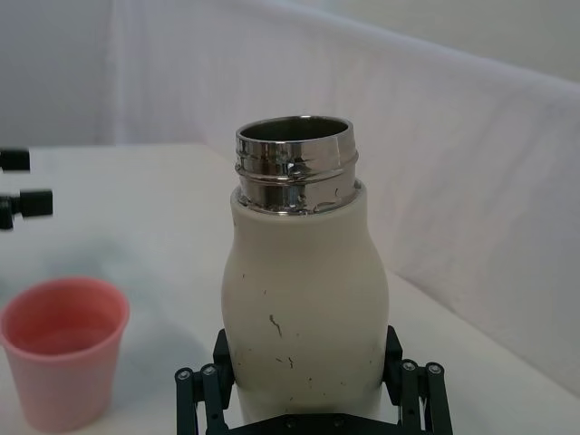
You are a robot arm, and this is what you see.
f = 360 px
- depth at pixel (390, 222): 52.0 cm
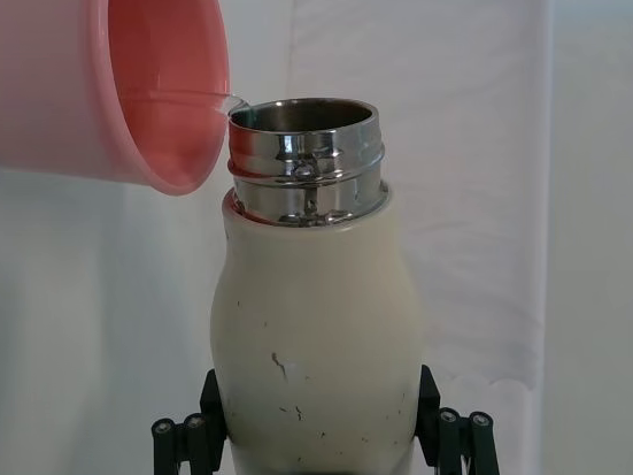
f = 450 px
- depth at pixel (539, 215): 48.3 cm
